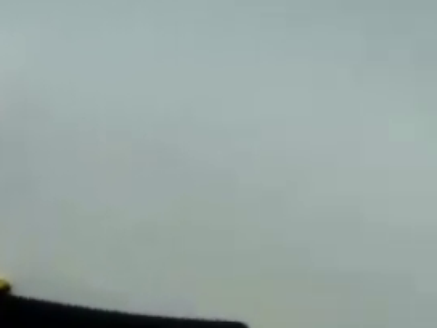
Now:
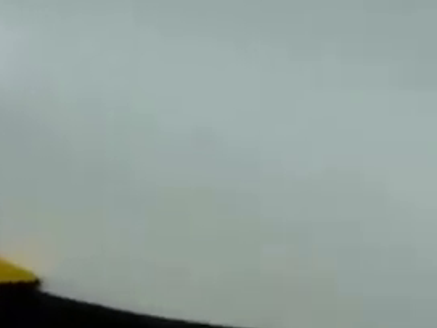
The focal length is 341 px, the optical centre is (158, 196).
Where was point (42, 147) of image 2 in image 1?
[12, 157]
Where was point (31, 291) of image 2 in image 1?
[5, 296]
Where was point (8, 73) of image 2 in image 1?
out of view
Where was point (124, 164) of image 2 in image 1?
[84, 170]
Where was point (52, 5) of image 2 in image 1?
[15, 17]
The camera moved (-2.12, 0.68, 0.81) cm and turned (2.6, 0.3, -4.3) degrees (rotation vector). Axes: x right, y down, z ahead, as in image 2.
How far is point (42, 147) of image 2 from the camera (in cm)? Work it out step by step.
Match in image 1: (12, 157)
Lens distortion: too large to triangulate
Depth: about 18.3 cm
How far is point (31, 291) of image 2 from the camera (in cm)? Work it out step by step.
Match in image 1: (5, 296)
Lens distortion: too large to triangulate
Depth: about 15.4 cm
